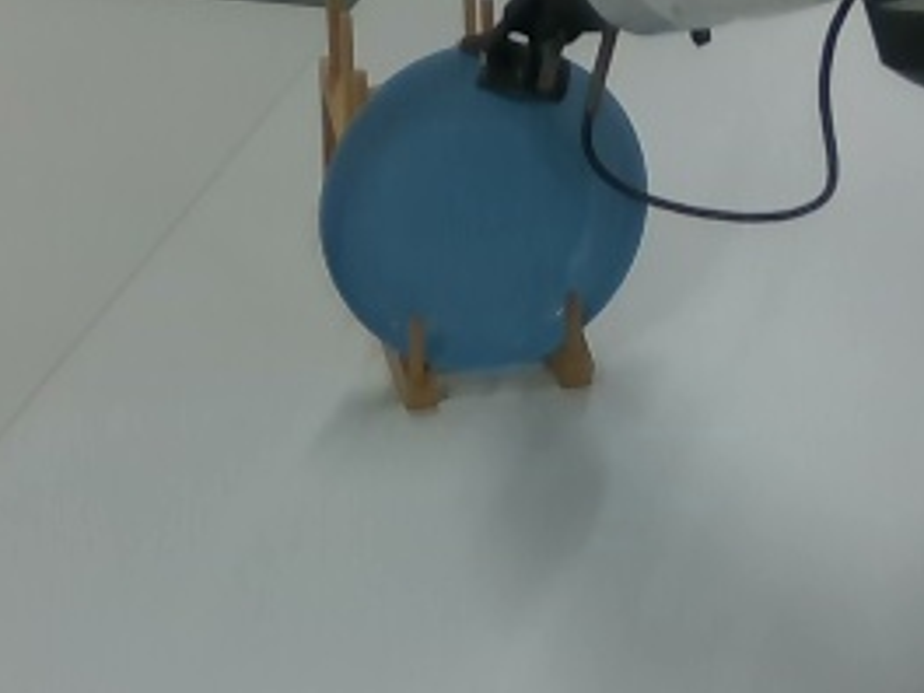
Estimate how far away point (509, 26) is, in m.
1.138
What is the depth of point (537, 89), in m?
1.117
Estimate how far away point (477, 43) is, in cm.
117.6
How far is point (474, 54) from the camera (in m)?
1.188
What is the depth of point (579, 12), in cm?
106.8
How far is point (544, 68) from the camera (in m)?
1.109
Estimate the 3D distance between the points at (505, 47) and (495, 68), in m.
0.023
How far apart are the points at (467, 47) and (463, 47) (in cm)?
0.5
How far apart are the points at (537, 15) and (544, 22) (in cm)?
1.1
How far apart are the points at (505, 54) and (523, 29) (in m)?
0.021
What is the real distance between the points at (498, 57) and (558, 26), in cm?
6.1
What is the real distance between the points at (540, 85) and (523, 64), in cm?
1.4
